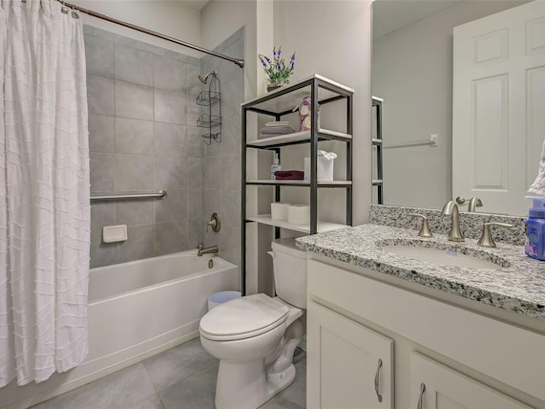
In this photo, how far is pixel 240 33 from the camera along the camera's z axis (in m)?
2.08

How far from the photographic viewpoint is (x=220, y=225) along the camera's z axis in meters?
2.37

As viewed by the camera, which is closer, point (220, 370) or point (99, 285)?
point (220, 370)

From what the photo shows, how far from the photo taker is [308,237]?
1144 mm

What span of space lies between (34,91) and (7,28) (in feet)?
0.93

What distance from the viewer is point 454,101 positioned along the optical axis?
1.15 metres

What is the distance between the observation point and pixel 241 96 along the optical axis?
6.82 ft

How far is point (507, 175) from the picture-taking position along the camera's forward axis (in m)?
1.02

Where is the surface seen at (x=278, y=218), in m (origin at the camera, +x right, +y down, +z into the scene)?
(0.04, 0.08, 1.68)

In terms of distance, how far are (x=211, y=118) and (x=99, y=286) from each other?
1587 millimetres

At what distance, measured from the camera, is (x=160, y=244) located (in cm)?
245

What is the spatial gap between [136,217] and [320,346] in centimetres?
189

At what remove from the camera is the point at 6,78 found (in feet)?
4.16

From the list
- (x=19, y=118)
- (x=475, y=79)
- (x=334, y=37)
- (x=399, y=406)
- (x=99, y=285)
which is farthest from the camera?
(x=99, y=285)

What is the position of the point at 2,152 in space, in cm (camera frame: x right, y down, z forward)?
(-118, -23, 126)

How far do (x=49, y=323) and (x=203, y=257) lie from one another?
1.18 meters

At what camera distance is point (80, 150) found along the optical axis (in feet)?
4.74

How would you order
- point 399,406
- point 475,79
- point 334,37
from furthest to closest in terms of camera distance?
point 334,37 > point 475,79 > point 399,406

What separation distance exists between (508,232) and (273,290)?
146cm

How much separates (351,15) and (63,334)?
2217 mm

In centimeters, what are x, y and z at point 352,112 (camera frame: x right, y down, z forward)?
(45, -51, 151)

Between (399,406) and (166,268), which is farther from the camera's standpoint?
(166,268)

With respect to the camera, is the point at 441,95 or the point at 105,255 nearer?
the point at 441,95
